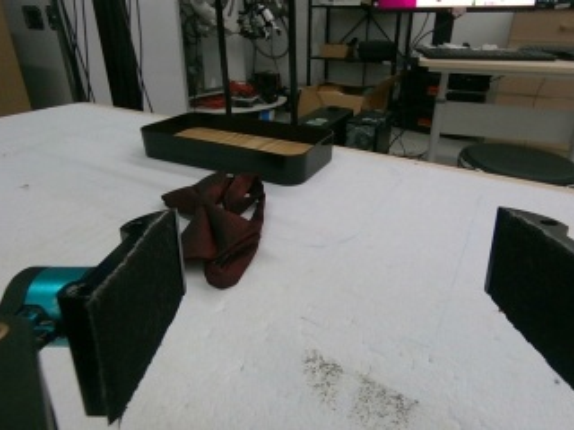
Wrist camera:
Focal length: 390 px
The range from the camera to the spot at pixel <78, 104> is 66.8 cm.
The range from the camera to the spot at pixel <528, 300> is 8.6 cm.
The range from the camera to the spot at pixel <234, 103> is 294.7 cm.
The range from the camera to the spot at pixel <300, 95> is 279.6 cm.
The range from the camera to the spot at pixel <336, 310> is 21.3 cm.
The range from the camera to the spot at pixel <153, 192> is 34.9 cm.
